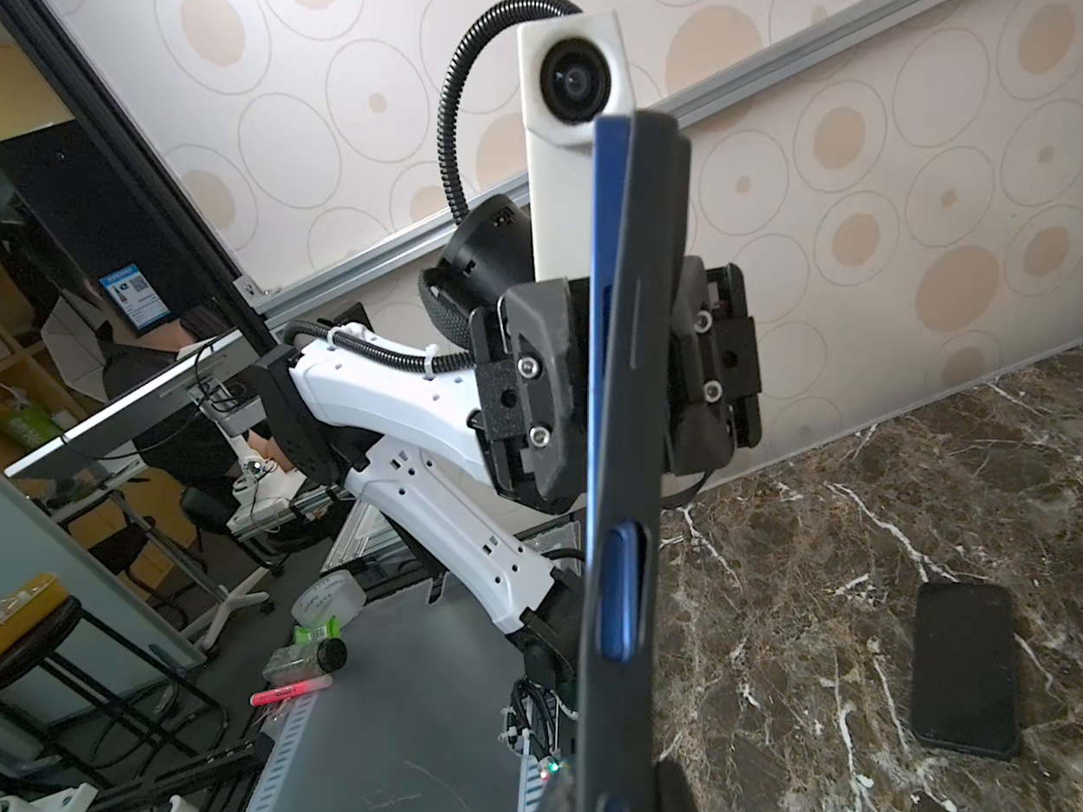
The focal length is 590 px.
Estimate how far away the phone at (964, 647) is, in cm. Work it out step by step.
Physical span: about 14.5 cm
Edge pixels: (964, 584), (964, 751)
Span in pixels = 751 - 584 = 167 px
Distance from the camera = focal length * physical span / span in pixels = 590 * 14.5 / 167 = 51.2 cm
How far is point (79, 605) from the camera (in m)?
1.837
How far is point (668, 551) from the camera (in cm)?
74.4
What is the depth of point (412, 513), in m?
0.494
